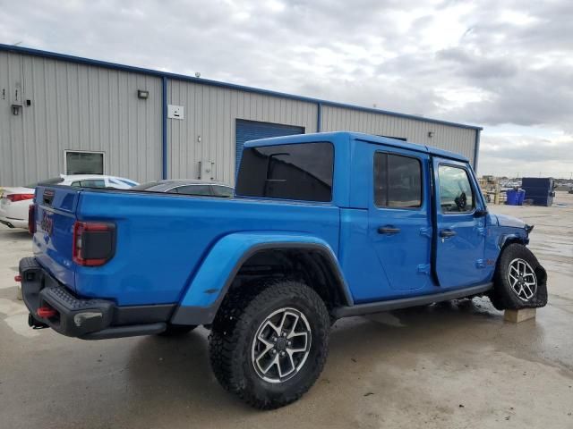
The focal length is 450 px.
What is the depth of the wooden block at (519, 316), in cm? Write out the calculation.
Edges: (503, 316), (536, 314)
True size ≈ 37.4 cm
Apparent size = √((536 - 503)² + (316 - 314)²) = 33 px
Distance = focal length × true size / apparent size = 450 × 37.4 / 33 = 510.0 cm
